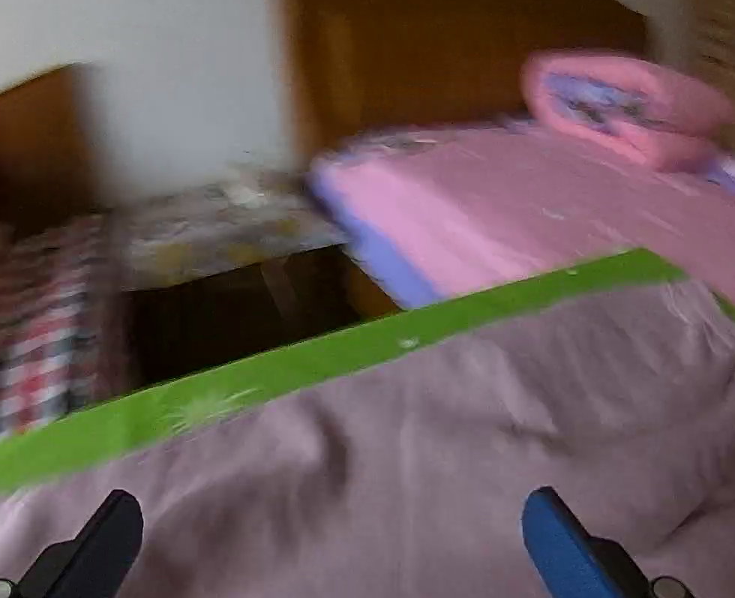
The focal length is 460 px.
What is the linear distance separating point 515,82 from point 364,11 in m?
0.585

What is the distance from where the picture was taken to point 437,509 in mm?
216

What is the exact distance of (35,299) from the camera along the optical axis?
809mm

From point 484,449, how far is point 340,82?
1228mm

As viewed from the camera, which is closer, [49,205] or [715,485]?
[715,485]

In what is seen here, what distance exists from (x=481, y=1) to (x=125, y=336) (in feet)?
4.793

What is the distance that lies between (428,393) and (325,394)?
0.066 metres

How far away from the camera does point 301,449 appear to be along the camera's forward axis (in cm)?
24.7

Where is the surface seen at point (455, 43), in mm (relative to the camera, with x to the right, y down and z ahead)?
(287, -818, 1304)

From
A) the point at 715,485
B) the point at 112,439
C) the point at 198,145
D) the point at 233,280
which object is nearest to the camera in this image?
the point at 715,485

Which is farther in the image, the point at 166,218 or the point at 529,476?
the point at 166,218

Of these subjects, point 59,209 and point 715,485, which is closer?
point 715,485

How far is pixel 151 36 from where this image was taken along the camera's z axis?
3.446 ft

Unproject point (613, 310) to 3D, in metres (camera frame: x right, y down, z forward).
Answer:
(0.211, 0.003, 0.359)

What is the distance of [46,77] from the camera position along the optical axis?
936mm

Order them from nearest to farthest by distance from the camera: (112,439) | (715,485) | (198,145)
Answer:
(715,485), (112,439), (198,145)

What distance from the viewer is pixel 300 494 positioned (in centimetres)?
22.1

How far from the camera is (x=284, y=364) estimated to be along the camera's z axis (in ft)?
1.153

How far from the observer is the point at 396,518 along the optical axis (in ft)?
0.700

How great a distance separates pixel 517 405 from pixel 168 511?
21.2 cm

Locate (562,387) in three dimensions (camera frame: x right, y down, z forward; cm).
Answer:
(12.7, 5.4, 28.0)

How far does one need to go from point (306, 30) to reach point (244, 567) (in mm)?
1319

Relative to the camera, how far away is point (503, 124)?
1.429m
